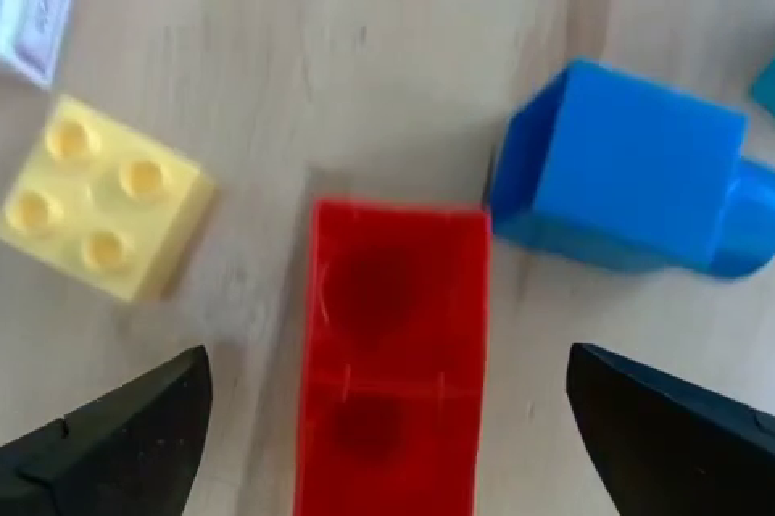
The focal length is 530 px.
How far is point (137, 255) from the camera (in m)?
0.11
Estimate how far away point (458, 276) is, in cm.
9.5
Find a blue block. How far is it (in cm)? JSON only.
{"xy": [640, 168], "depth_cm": 10.0}
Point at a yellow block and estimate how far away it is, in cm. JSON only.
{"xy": [105, 199], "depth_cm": 10.5}
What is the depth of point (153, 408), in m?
0.08
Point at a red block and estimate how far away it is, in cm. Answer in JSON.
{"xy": [390, 379], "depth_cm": 9.2}
